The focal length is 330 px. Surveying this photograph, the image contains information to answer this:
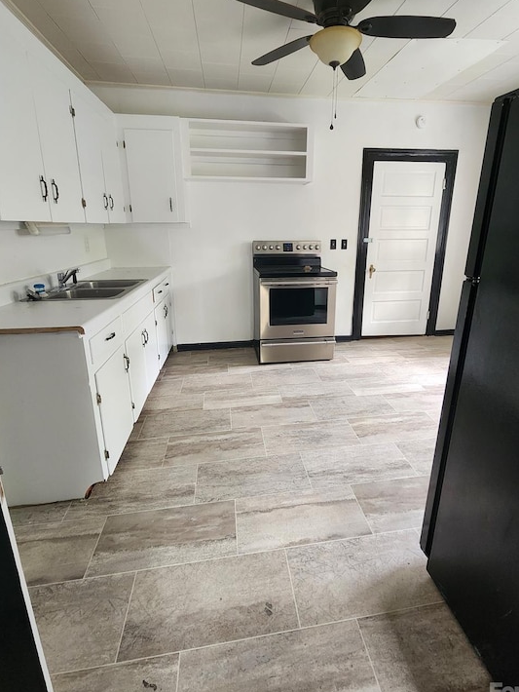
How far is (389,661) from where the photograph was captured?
3.62ft

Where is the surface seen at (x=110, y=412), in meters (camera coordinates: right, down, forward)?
(-0.77, 0.34, 1.81)

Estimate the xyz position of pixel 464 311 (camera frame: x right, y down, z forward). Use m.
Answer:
(0.68, -0.12, 1.05)

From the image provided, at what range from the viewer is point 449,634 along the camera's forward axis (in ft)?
3.83

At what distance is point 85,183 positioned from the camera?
2.29 m

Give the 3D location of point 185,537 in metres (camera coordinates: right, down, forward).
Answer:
(-0.32, 0.85, 1.57)

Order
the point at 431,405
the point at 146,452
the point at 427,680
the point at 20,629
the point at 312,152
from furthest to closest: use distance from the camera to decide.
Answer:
the point at 312,152 → the point at 431,405 → the point at 146,452 → the point at 427,680 → the point at 20,629

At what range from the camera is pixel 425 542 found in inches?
54.9

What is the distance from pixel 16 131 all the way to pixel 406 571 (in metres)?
2.59

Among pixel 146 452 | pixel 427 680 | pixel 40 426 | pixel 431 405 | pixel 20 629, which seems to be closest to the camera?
pixel 20 629

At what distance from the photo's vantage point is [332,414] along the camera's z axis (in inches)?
97.5

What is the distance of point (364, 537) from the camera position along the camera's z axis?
1.52 metres

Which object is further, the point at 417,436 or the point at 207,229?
the point at 207,229

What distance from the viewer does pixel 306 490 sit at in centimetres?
180

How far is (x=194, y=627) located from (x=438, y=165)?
439 centimetres

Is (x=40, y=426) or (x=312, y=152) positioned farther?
(x=312, y=152)

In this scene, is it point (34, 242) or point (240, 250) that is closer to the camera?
point (34, 242)

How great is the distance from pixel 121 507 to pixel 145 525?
0.65 ft

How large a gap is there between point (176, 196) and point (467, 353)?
9.55 feet

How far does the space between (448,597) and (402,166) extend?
3.78m

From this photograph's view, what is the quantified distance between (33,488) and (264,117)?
3.56 m

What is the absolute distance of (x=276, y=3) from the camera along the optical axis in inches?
60.0

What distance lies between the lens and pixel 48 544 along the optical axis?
5.12ft
